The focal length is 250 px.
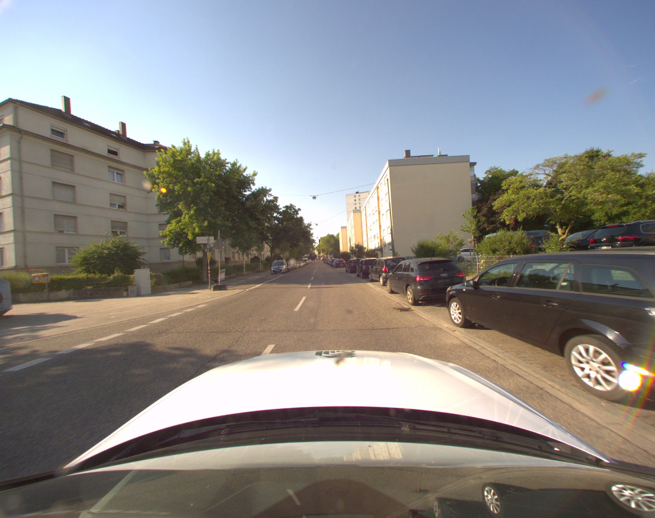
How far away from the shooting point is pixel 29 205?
21.3 m

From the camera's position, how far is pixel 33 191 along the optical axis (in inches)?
850

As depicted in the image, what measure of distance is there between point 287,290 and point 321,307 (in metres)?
5.45

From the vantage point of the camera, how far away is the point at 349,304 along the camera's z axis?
8.55 metres

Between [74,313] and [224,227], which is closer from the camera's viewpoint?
[74,313]

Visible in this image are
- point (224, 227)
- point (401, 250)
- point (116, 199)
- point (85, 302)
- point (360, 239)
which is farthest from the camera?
point (360, 239)

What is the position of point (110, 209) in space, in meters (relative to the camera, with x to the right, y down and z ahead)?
(-24.33, -5.19, 26.91)

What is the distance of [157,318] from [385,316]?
6.63 m

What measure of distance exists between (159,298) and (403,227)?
32.6 metres

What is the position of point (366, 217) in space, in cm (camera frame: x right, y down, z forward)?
(921, -1076, 6675)

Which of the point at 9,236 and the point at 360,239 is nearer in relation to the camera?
the point at 9,236

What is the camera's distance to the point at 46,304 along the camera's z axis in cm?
1189

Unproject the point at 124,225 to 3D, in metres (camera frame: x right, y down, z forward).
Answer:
(-24.02, -3.58, 28.33)

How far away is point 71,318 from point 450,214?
4055cm

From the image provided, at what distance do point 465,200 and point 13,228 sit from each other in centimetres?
5045

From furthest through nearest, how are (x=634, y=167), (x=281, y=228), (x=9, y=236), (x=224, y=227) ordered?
1. (x=281, y=228)
2. (x=9, y=236)
3. (x=224, y=227)
4. (x=634, y=167)

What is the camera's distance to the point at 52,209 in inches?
892

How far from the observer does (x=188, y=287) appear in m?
18.3

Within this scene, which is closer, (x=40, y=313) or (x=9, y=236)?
(x=40, y=313)

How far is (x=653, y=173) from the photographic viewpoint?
31055mm

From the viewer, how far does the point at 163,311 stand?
8.46m

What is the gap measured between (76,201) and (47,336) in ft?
88.8

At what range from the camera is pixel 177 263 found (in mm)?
30721
